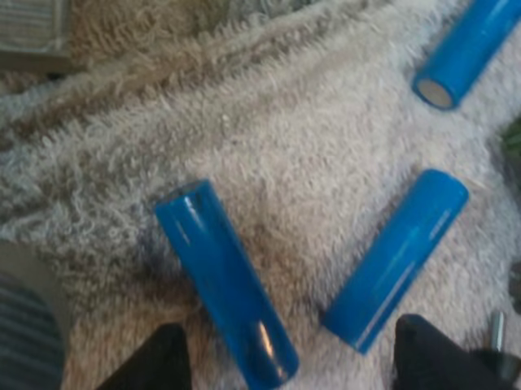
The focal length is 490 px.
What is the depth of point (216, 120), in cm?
15.0
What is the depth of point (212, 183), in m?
0.152
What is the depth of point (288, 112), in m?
0.159
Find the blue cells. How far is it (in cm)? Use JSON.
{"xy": [224, 281], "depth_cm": 13.9}
